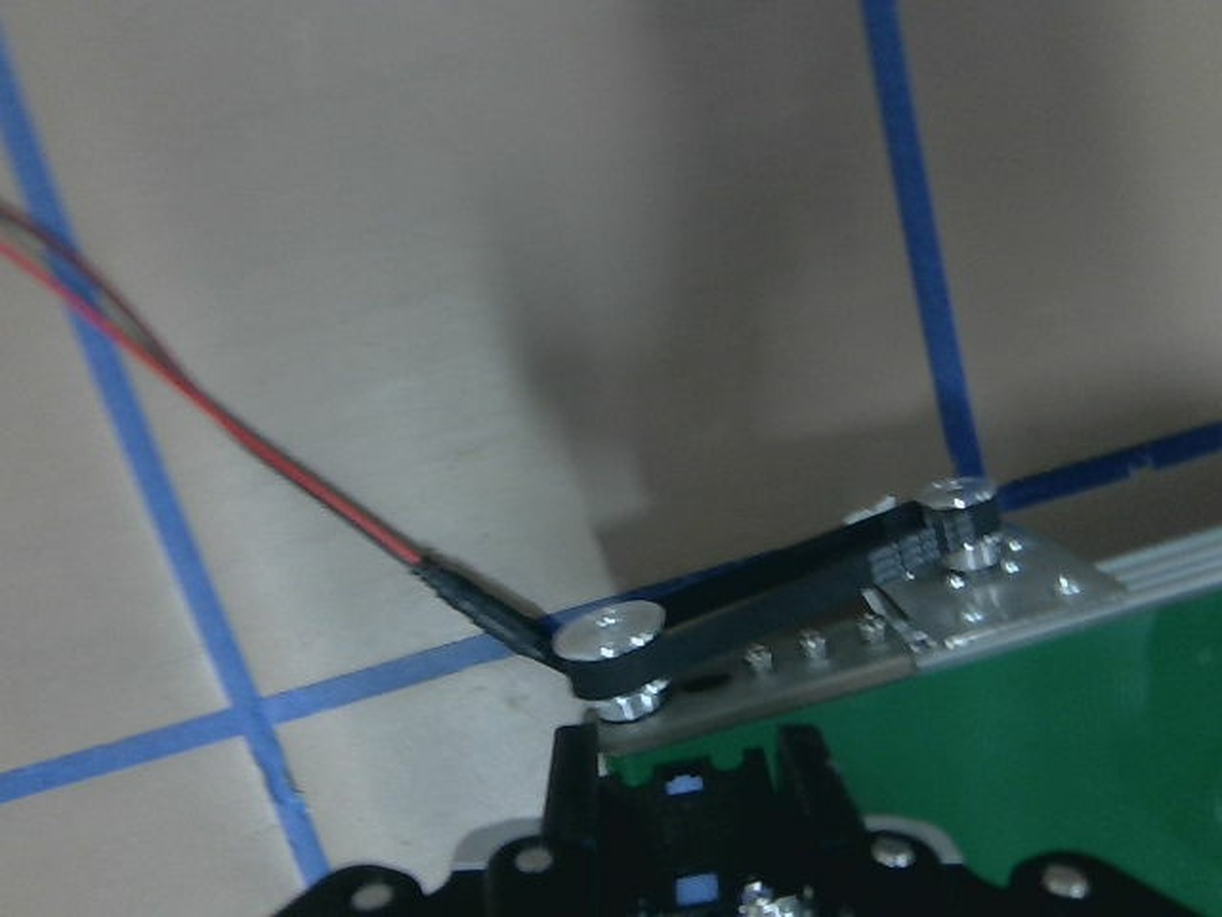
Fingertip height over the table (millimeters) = 122
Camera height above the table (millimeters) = 266
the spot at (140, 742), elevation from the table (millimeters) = 0
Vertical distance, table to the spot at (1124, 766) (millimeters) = 72
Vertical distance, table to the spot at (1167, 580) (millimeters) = 65
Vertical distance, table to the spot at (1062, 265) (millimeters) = 0
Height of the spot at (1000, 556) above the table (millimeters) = 39
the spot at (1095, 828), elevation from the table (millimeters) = 72
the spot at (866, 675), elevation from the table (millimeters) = 73
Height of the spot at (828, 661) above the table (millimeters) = 67
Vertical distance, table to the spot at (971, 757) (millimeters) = 72
